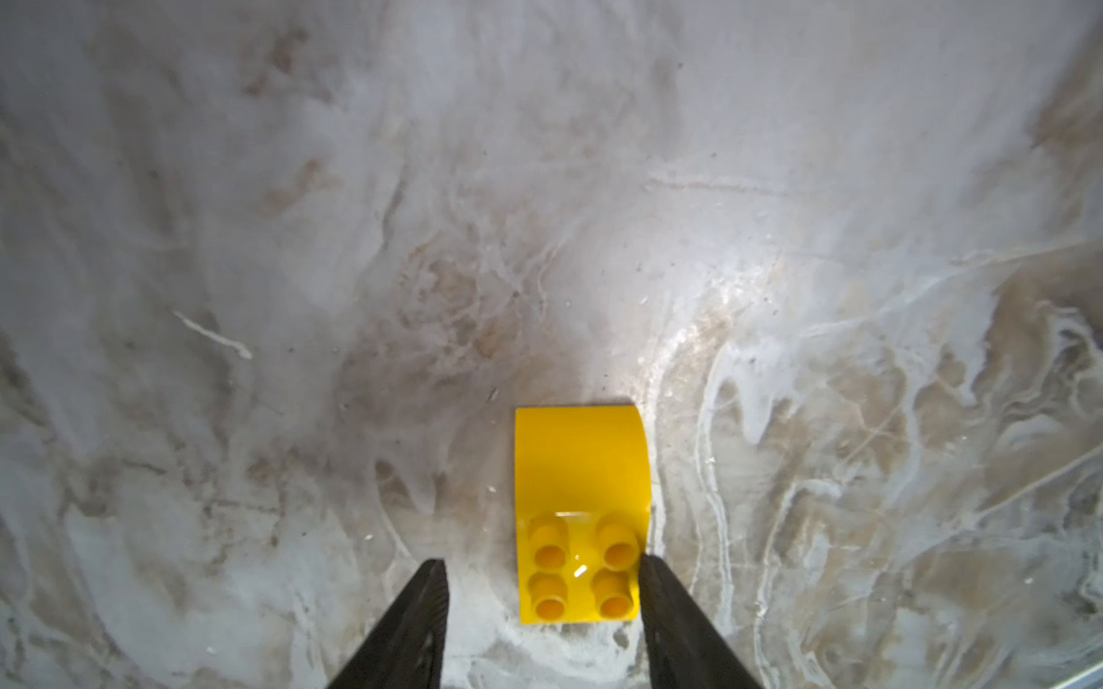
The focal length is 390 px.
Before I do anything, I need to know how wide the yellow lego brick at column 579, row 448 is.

0.032 m

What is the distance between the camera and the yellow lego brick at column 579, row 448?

0.093 m

